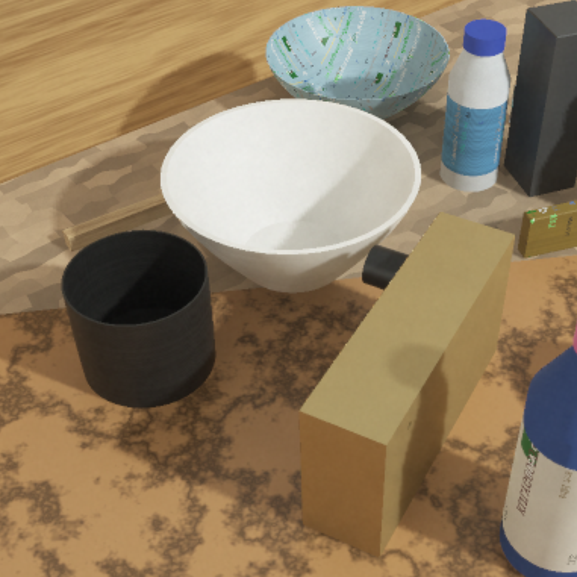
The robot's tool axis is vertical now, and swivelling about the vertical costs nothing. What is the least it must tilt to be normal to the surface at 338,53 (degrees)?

45

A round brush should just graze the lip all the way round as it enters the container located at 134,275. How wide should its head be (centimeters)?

8.5

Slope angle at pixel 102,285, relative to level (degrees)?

89

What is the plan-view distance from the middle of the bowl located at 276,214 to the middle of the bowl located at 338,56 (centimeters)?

21.3

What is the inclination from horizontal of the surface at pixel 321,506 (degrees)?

90

